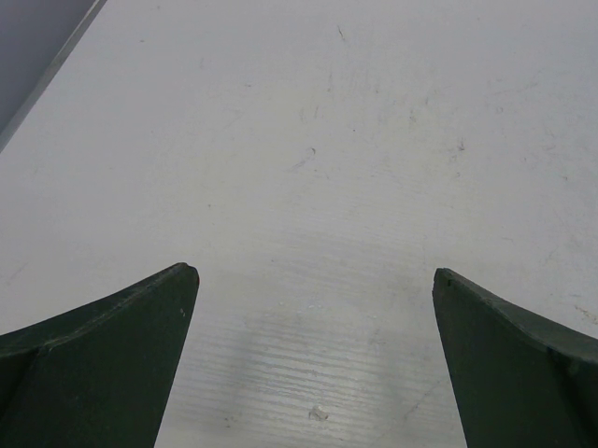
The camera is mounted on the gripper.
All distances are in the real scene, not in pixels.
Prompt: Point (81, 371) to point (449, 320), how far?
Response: 4.0 inches

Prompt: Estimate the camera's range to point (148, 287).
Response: 4.6 inches

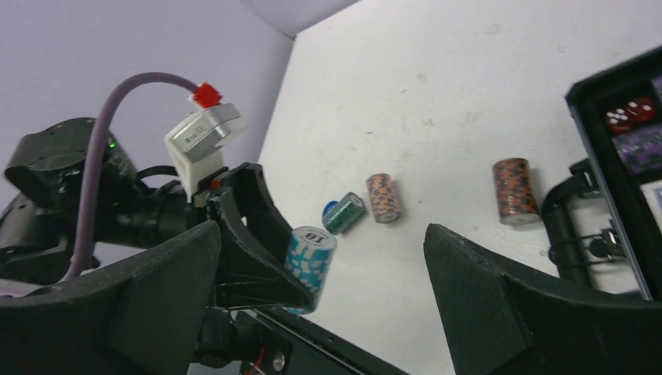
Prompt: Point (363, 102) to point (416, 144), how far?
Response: 6.9 inches

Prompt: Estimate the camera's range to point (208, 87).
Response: 9.5 inches

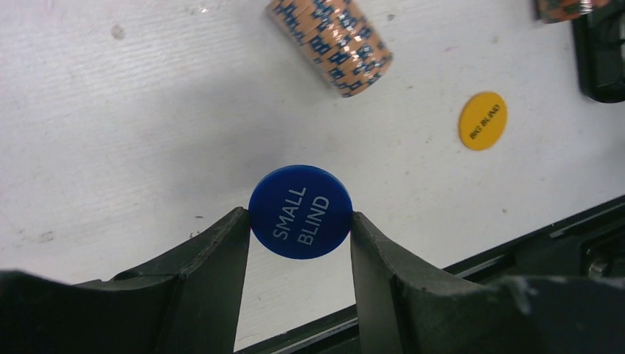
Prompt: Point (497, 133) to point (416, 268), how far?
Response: 9.4 inches

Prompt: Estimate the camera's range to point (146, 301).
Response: 2.2 inches

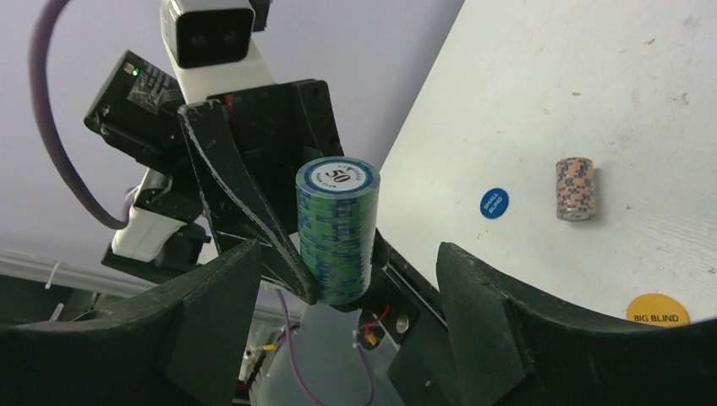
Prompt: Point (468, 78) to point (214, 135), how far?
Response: 24.8 inches

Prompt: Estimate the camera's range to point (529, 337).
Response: 2.8 inches

